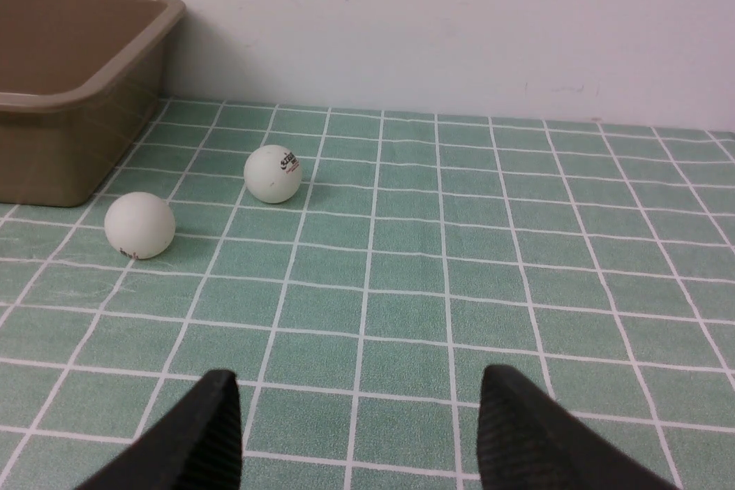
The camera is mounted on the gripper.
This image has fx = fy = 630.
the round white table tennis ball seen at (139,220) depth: 14.3 in.
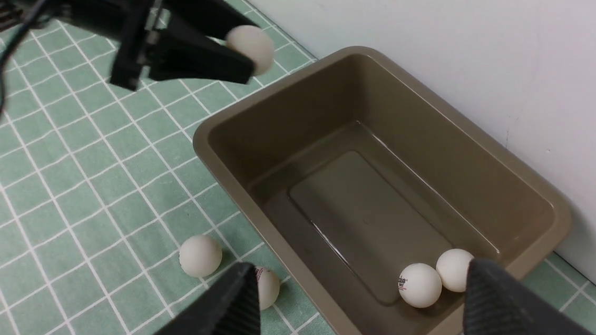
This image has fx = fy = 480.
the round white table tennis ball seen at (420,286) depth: 17.0 in.
